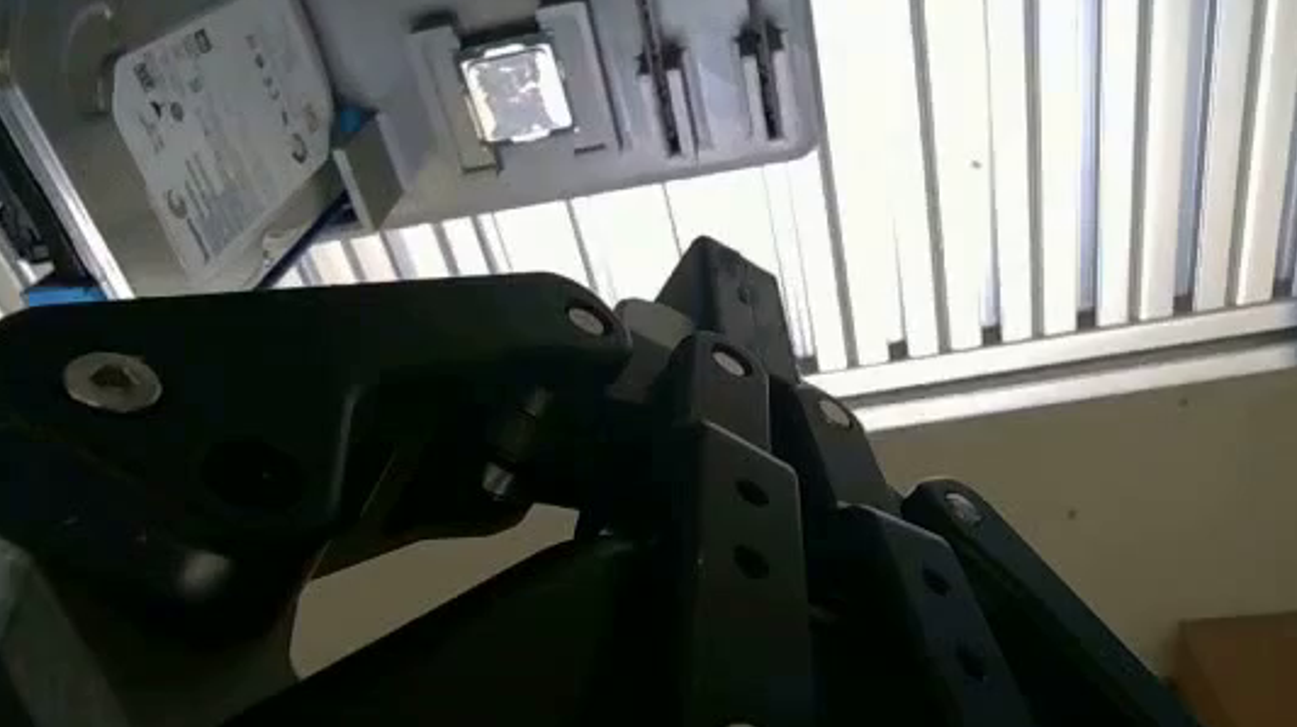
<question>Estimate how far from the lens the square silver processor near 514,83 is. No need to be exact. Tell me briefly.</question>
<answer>Roughly 13 inches from the viewpoint.</answer>
